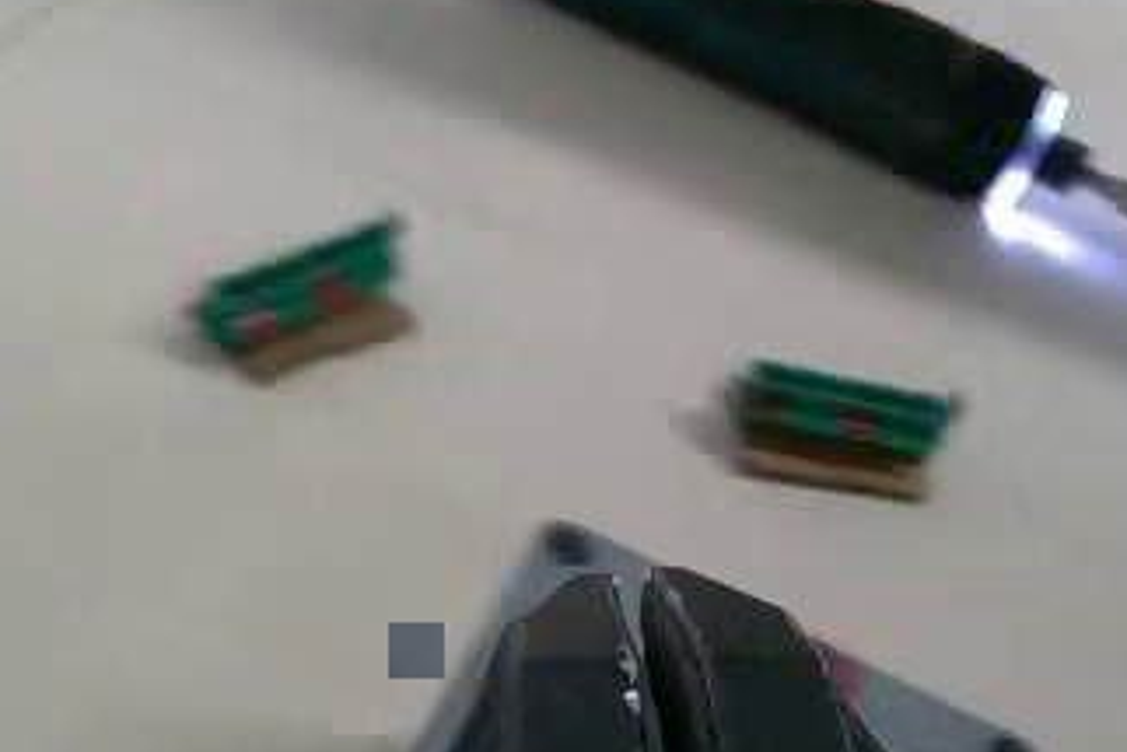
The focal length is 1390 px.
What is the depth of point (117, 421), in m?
0.25
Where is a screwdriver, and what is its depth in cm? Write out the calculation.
Pixel: (925, 99)
Edge pixels: (836, 139), (901, 7)
Span in the image = √((901 − 836)² + (139 − 7)²) = 147 px
Actual span ≈ 4.2 cm
Distance = focal length × actual span / span in the image = 1390 × 4.2 / 147 = 39.7 cm
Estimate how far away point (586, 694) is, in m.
0.08
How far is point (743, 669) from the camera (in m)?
0.07
